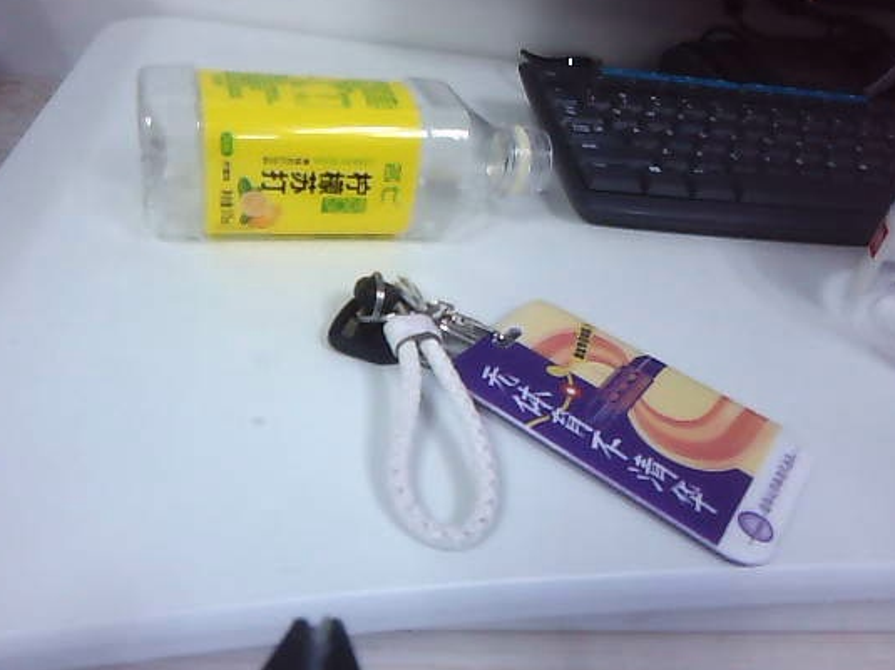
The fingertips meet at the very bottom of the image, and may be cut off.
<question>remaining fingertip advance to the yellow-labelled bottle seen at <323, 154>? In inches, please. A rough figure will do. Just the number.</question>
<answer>9</answer>
